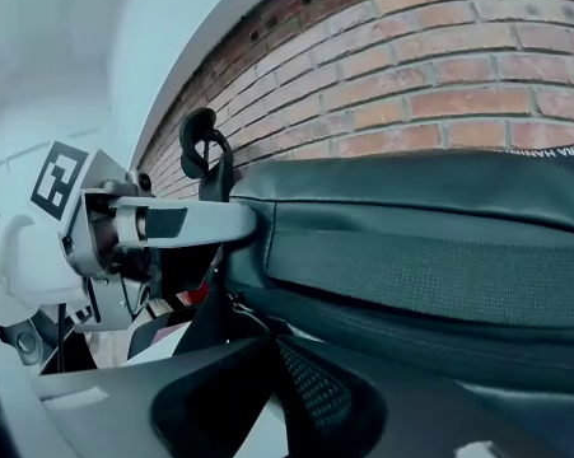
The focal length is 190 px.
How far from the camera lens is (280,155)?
0.547m

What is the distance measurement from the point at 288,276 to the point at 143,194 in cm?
15.8

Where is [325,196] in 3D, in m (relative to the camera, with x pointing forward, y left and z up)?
(0.113, -0.023, 0.019)

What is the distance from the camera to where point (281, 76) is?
446mm

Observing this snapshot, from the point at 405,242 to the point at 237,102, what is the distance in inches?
27.36

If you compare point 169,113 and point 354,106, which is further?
point 169,113

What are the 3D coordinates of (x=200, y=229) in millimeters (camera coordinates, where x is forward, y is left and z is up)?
(115, 55, 0)

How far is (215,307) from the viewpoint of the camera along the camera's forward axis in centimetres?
13.3

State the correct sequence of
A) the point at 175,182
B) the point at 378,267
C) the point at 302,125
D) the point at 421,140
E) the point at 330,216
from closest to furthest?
the point at 378,267 → the point at 330,216 → the point at 421,140 → the point at 302,125 → the point at 175,182

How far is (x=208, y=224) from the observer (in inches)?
4.59

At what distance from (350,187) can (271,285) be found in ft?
0.258

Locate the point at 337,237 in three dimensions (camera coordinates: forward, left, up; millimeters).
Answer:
(104, -28, -4)

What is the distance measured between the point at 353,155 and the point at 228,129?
1.572ft

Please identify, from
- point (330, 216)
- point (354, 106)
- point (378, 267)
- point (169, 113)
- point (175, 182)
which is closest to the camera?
point (378, 267)

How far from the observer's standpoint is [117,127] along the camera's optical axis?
3.415 feet

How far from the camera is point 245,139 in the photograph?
616 mm

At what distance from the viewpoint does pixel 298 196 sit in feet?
0.406

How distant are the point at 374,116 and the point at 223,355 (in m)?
0.453

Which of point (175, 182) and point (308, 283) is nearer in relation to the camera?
point (308, 283)

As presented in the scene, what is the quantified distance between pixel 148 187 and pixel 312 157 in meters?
0.401

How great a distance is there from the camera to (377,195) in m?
0.096

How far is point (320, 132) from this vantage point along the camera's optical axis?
1.454 feet

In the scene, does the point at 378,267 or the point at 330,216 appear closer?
the point at 378,267
